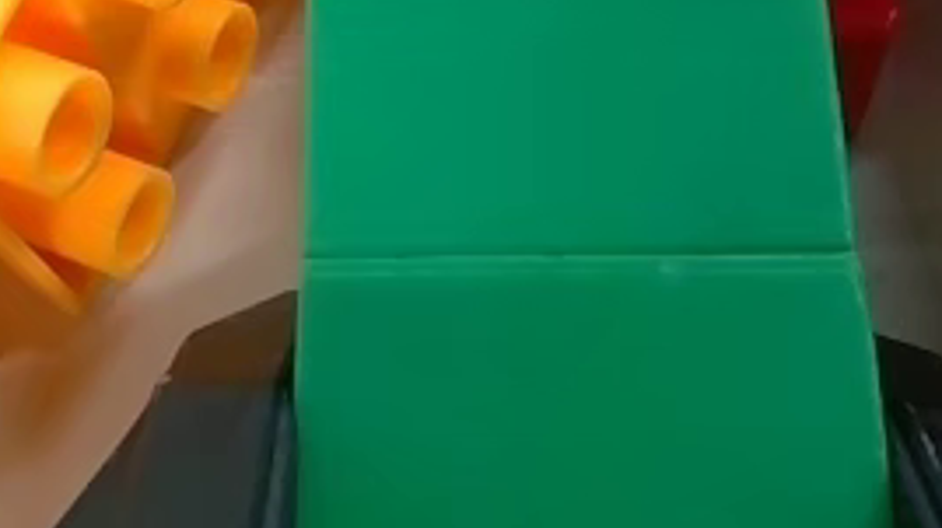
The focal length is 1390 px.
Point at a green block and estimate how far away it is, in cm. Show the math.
Position in the image: (502, 110)
Endpoints: (314, 115), (840, 107)
Apparent size = √((840 - 314)² + (115 - 107)²) = 526 px
True size ≈ 3.3 cm
Distance from the camera = focal length × true size / apparent size = 1390 × 3.3 / 526 = 8.7 cm
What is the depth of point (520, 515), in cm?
7.5
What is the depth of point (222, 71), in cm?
11.2
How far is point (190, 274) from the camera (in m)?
0.11
